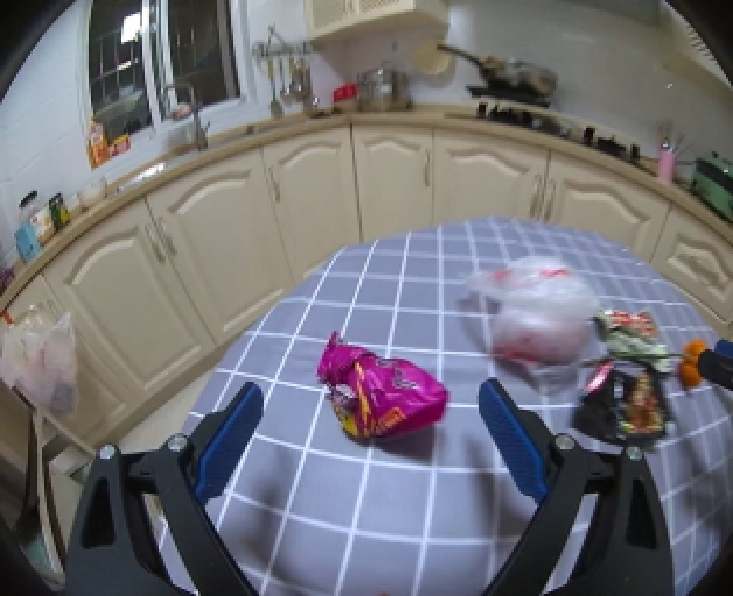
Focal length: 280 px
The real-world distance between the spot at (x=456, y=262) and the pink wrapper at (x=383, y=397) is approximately 17.0 cm.
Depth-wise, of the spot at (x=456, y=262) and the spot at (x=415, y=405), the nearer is the spot at (x=415, y=405).
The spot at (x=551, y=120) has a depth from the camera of 61.5 cm.
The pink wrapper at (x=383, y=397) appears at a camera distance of 12.5 cm.
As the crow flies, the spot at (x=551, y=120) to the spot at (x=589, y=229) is 37.6 cm.
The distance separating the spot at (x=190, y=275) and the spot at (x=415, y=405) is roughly 94.9 cm.
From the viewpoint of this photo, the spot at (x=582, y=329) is 12.8 cm away.
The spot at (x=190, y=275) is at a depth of 81.8 cm.
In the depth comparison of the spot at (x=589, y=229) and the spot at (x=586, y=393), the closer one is the spot at (x=586, y=393).
